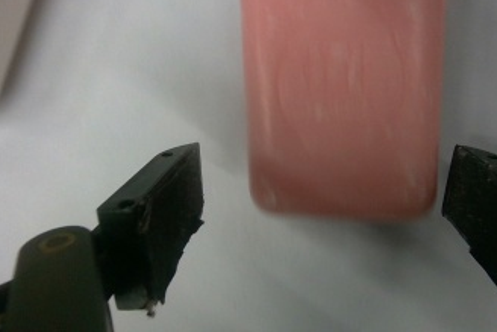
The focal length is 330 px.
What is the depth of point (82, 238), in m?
0.06
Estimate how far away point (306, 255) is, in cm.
12.7
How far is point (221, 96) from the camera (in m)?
0.12
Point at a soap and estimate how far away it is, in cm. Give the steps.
Pixel: (341, 88)
Edges: (247, 94), (440, 94)
Size in pixels = 440 - 247 = 193 px
Real size: about 5.0 cm
Depth = focal length * real size / size in pixels = 330 * 5.0 / 193 = 8.5 cm
